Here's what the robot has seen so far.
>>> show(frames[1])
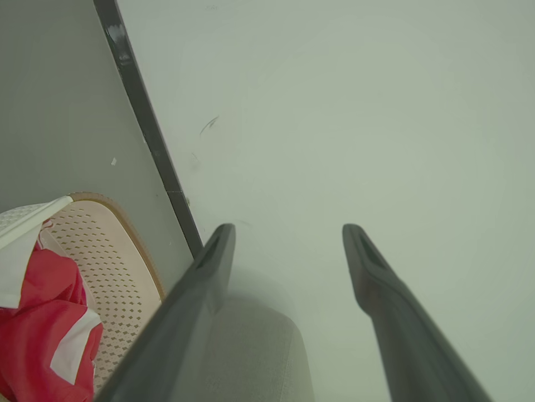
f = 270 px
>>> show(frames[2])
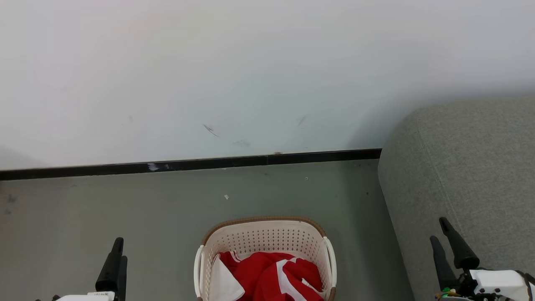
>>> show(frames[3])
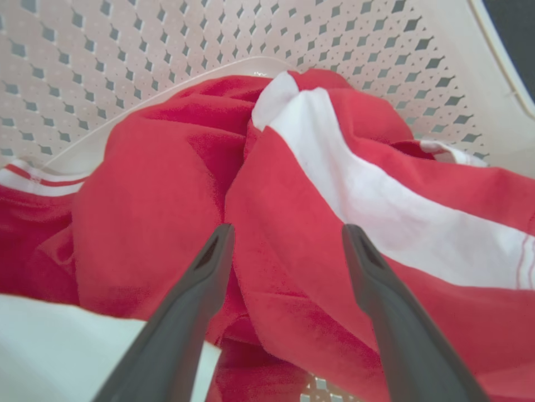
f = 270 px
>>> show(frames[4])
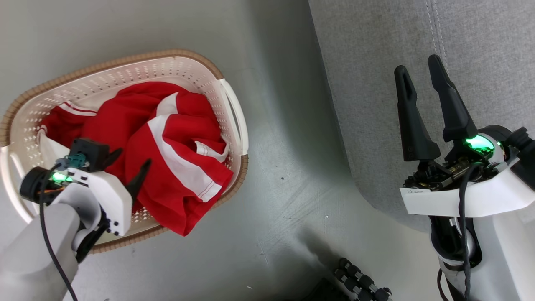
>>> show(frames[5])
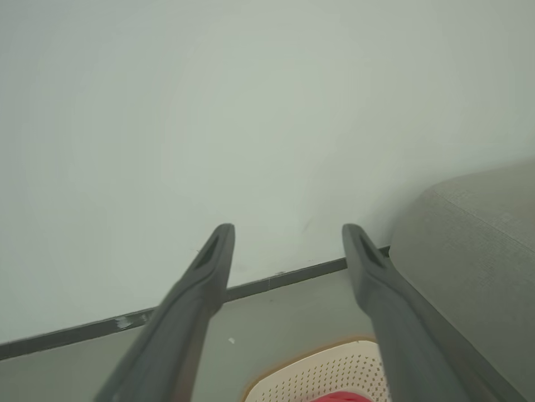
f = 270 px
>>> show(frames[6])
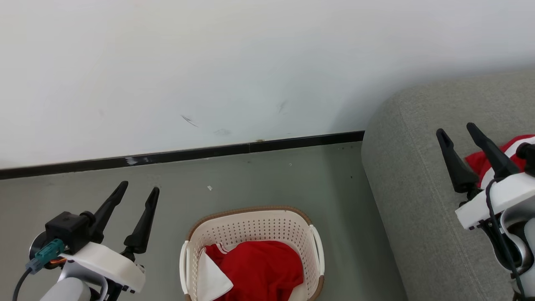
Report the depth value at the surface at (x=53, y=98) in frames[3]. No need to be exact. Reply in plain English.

The surface at (x=53, y=98) in frames[3] is at a depth of 14 centimeters.

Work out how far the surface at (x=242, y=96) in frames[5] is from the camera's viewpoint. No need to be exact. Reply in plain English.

Measured from the camera, the surface at (x=242, y=96) in frames[5] is 46 centimeters away.

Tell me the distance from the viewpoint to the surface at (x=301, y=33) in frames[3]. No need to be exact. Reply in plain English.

The z-distance from the camera to the surface at (x=301, y=33) in frames[3] is 16 centimeters.

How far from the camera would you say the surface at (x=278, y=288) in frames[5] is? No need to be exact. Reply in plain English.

Measured from the camera, the surface at (x=278, y=288) in frames[5] is 73 centimeters away.

